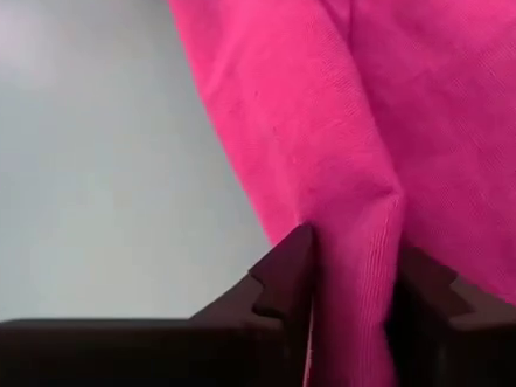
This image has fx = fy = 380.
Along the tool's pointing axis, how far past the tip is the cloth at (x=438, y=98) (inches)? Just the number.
1.4
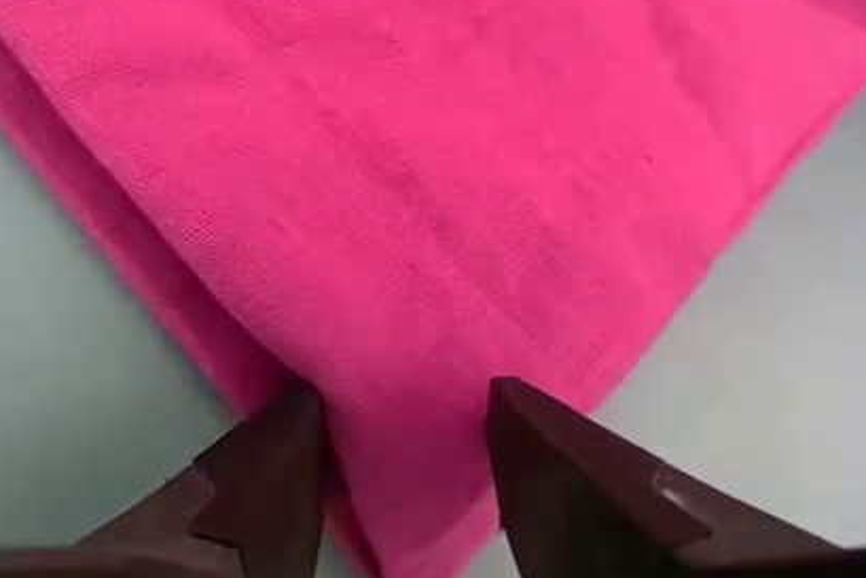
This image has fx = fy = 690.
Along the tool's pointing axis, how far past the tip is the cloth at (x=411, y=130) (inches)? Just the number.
1.6
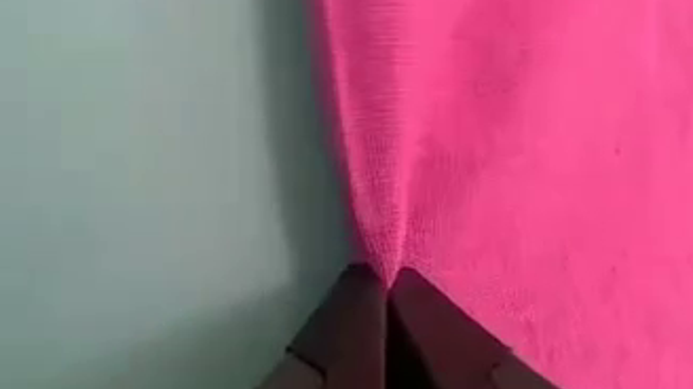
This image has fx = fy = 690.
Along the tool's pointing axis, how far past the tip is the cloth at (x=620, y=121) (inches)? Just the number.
1.8
